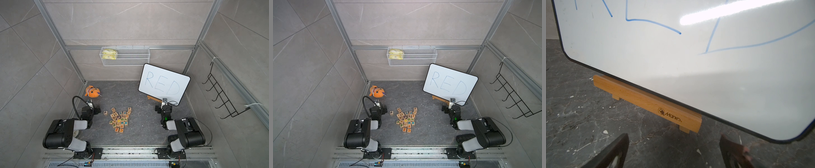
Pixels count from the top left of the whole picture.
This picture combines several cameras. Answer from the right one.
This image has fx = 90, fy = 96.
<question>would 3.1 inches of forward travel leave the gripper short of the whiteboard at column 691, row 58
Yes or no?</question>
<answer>no</answer>
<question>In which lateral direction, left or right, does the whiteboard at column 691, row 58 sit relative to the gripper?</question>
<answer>Hmm, right.</answer>
